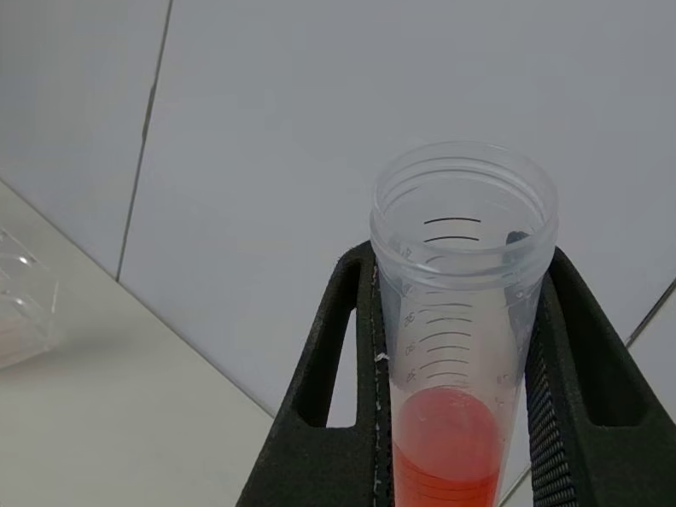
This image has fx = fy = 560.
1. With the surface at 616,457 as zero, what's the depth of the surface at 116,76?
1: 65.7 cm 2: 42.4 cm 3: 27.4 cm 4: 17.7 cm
2
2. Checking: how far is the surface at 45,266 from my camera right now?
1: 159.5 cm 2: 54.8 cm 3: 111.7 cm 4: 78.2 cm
2
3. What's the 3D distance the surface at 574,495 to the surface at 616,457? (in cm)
0.8 cm
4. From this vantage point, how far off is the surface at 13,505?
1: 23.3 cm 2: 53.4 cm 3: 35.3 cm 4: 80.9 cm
3
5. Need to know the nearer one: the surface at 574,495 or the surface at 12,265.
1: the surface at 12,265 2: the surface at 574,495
2
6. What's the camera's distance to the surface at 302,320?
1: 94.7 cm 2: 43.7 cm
2
